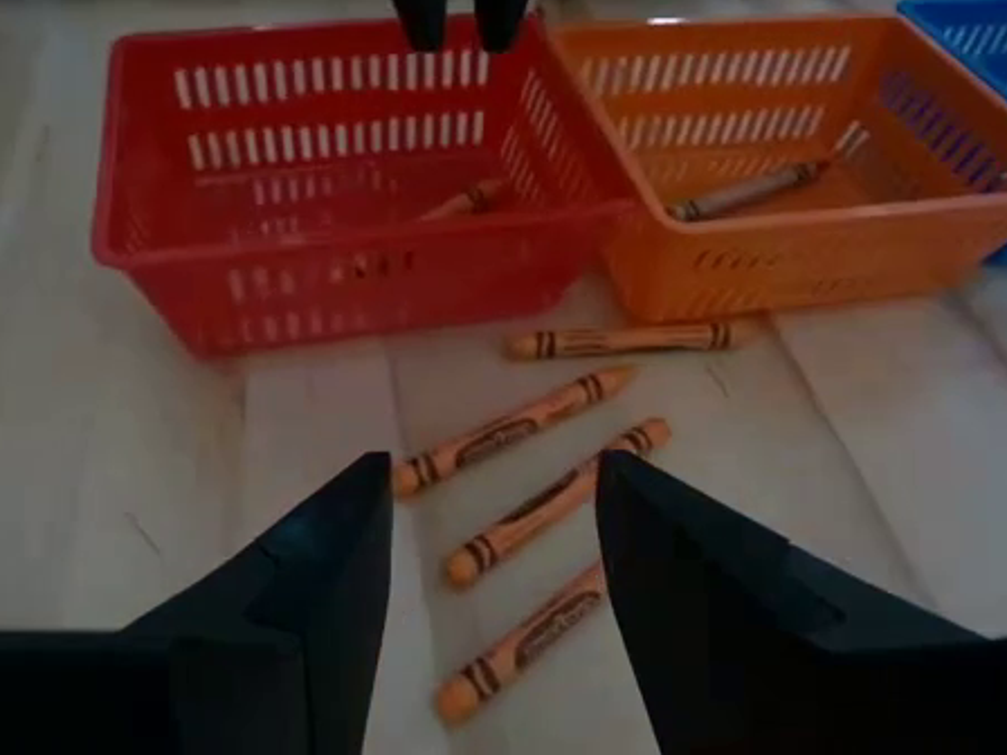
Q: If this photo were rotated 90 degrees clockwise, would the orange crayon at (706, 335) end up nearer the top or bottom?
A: Bottom.
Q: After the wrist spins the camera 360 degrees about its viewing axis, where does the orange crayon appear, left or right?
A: Right.
